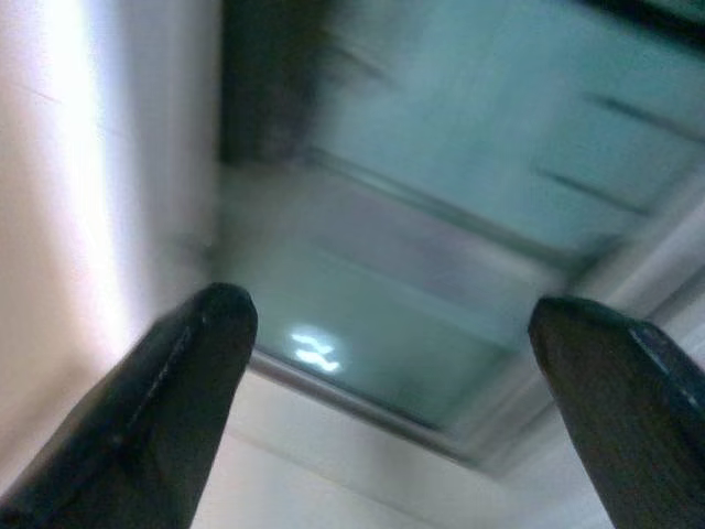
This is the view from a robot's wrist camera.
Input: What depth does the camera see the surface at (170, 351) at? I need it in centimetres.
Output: 6.9 cm
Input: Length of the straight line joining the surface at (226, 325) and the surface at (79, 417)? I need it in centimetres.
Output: 2.9 cm
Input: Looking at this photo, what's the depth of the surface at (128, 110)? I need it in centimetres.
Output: 41.7 cm
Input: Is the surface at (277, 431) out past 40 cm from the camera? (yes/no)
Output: Yes
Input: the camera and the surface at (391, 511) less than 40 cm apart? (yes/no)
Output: No
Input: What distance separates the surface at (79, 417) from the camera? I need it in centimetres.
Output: 6.1 cm
